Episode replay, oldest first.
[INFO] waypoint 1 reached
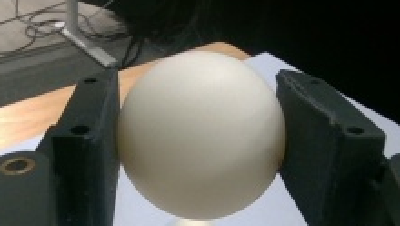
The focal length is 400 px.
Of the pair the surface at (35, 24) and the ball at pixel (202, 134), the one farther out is the surface at (35, 24).
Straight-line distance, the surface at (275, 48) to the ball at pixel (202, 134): 154 centimeters.
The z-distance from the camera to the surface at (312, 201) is 9 centimeters.
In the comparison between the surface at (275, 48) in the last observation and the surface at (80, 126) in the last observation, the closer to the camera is the surface at (80, 126) in the last observation.
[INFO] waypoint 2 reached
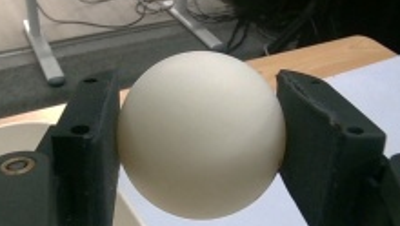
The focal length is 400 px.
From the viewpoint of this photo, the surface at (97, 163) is 8 centimeters away.
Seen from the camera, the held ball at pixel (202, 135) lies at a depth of 10 centimeters.
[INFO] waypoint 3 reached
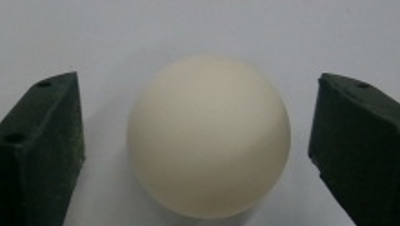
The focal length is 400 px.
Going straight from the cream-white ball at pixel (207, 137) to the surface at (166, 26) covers 6 centimeters.
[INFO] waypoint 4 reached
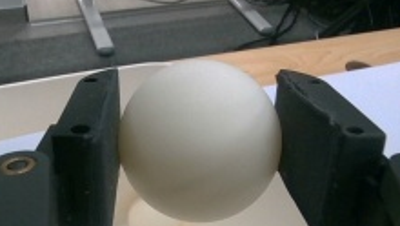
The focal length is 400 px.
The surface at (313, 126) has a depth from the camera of 9 centimeters.
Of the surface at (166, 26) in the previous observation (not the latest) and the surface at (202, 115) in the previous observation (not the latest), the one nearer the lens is the surface at (202, 115) in the previous observation (not the latest).
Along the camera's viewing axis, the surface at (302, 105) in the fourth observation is 10 centimeters out.
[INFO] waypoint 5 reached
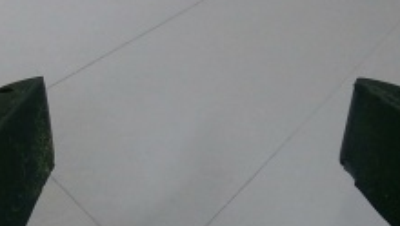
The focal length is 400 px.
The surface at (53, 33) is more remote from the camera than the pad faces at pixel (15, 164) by 11 centimeters.
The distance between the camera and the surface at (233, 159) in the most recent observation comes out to 17 centimeters.
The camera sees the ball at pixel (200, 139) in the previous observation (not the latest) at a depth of 10 centimeters.
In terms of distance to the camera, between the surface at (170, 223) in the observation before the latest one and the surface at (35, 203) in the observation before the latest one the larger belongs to the surface at (170, 223) in the observation before the latest one.
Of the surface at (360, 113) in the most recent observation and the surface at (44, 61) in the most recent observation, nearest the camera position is the surface at (360, 113) in the most recent observation.
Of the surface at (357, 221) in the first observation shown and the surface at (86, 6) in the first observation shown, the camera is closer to the surface at (357, 221) in the first observation shown.
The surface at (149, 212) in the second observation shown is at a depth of 35 centimeters.
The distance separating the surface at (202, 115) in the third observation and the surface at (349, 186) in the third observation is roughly 4 centimeters.
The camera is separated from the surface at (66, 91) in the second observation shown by 156 centimeters.
